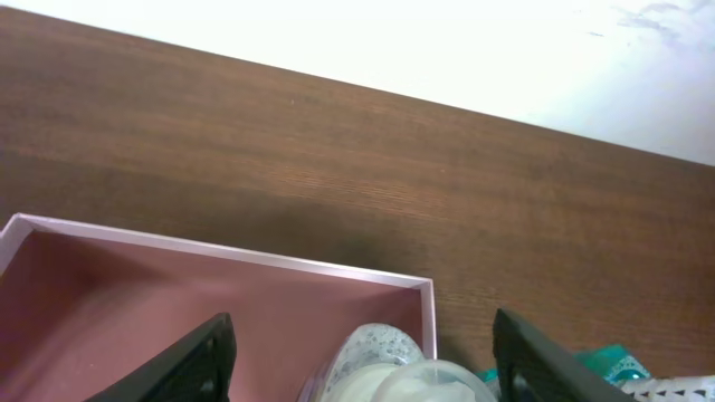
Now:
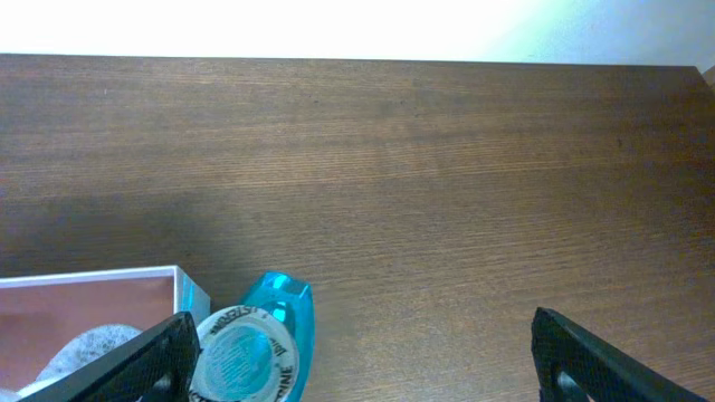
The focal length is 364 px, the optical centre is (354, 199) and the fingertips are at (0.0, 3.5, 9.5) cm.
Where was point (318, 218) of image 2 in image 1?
[479, 262]
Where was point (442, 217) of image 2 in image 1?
[593, 287]
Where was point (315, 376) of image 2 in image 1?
out of view
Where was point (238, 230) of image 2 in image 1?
[405, 257]
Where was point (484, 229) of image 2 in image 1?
[633, 308]
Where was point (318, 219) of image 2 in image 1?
[479, 263]
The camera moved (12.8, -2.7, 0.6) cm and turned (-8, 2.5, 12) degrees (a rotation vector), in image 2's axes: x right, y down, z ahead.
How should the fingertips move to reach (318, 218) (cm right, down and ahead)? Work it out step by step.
Match in image 1: (479, 262)
Lens distortion: small
With the camera's turn undone = (479, 262) rotated by (8, -2.5, -12) degrees = (465, 185)
Parallax in x = 465 - 318 = 147 px
Pixels from centre = 465 - 354 = 111 px
Depth = (focal length · move right - pixels from centre · move ahead) / parallax = (364 · 12.8 - 111 · 0.6) / 147 = (4659.2 - 66.6) / 147 = 4592.6 / 147 = 31.2 cm
Right of the camera = (x - centre x) · depth / focal length = (318 - 354) · 31.2 / 364 = -3.1 cm
Down from the camera = (y - centre y) · depth / focal length = (218 - 199) · 31.2 / 364 = 1.6 cm
Offset = (right, down, depth) - fingertips = (-3.1, 1.6, 31.2) - (0.0, 3.5, 9.5) = (-3.1, -1.9, 21.7) cm
Between the fingers? no
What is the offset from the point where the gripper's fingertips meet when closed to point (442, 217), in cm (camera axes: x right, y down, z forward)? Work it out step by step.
Match in image 1: (593, 287)
Lens distortion: small
With the camera's turn undone = (593, 287) rotated by (8, -2.5, -12) degrees = (575, 186)
Parallax in x = 575 - 442 = 133 px
Pixels from centre = 575 - 354 = 221 px
Depth = (focal length · move right - pixels from centre · move ahead) / parallax = (364 · 12.8 - 221 · 0.6) / 133 = (4659.2 - 132.6) / 133 = 4526.6 / 133 = 34.0 cm
Right of the camera = (x - centre x) · depth / focal length = (442 - 354) · 34.0 / 364 = 8.2 cm
Down from the camera = (y - centre y) · depth / focal length = (217 - 199) · 34.0 / 364 = 1.7 cm
Offset = (right, down, depth) - fingertips = (8.2, 1.7, 34.0) - (0.0, 3.5, 9.5) = (8.2, -1.8, 24.5) cm
Between the fingers? no
